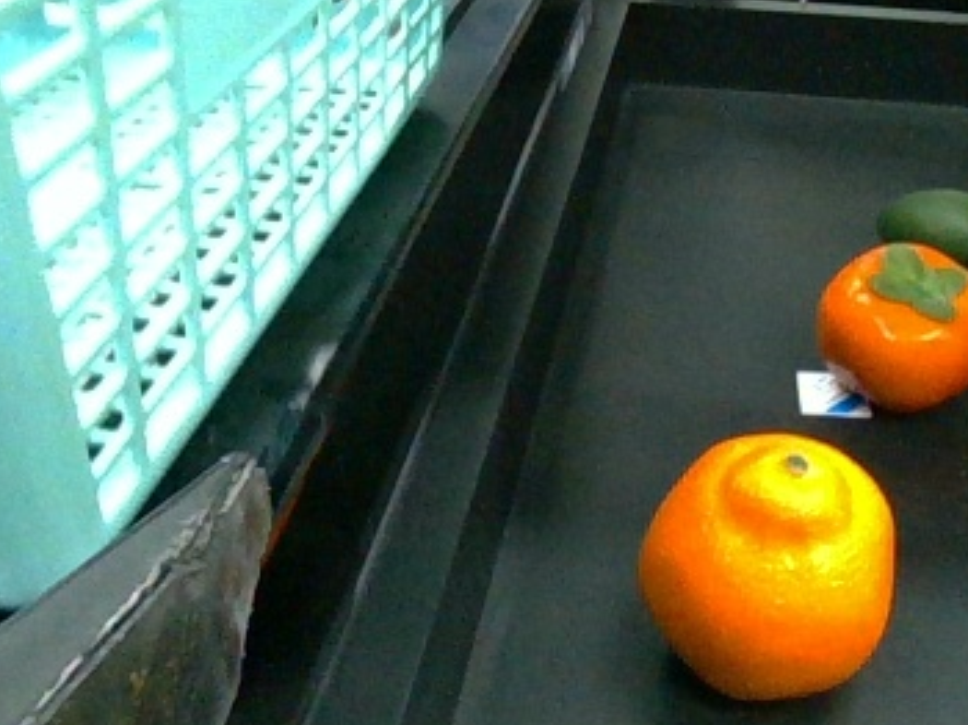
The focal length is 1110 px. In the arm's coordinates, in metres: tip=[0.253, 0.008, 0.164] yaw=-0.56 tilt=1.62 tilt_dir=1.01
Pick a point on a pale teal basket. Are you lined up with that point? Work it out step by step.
Pale teal basket: at (114, 98)
Spot straight below the gripper: below the picture
Error right in the picture ≈ -0.105 m
Error up in the picture ≈ 0.126 m
Picture right, in the arm's axes = (cos(yaw), sin(yaw)) = (cos(-0.56), sin(-0.56)) = (0.847, -0.531)
Picture up, in the arm's axes = (-sin(yaw), cos(yaw)) = (0.531, 0.847)
Move = error right × picture right + error up × picture up = -0.105 × (0.847, -0.531) + 0.126 × (0.531, 0.847) = (-0.022, 0.162) m
Goal = tip + move = (0.253, 0.008) + (-0.022, 0.162) = (0.231, 0.170) m
Distance to move = √((-0.022)² + 0.162²) = 0.163 m
Lined up (within 0.02 m)? 0.163 ≥ 0.02, so no
